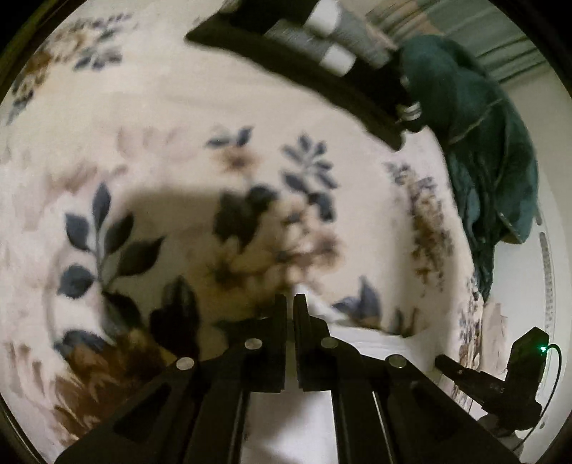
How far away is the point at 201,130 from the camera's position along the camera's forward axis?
0.164 meters

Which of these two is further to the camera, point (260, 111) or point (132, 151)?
point (260, 111)

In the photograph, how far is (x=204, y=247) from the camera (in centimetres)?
14.7

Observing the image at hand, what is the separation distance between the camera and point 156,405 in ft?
0.160

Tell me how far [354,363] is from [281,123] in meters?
0.220

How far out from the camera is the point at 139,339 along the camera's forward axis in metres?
0.108

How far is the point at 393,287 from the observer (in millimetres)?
246

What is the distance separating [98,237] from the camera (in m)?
0.109

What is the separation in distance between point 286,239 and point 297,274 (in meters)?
0.030

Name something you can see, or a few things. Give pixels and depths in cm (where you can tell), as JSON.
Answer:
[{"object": "white garment", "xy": [357, 339]}, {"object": "blanket", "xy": [142, 124], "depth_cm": 13.7}, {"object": "teal garment", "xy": [483, 142]}]

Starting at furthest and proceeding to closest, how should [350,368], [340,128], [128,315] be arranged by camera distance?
[340,128] > [128,315] > [350,368]

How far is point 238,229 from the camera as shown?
16.3cm

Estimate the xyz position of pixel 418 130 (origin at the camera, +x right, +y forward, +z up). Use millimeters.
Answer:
(198, 261, 169)

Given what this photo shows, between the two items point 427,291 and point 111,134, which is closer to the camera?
point 111,134

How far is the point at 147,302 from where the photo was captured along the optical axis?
0.385 ft

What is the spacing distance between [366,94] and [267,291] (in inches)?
11.25

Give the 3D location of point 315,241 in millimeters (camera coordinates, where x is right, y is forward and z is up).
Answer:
(26, 200, 1)
